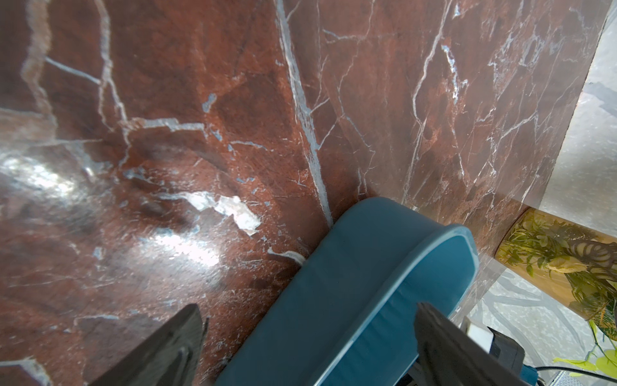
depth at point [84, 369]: 4.5 in.
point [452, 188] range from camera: 10.0 in.
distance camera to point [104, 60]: 2.9 in.
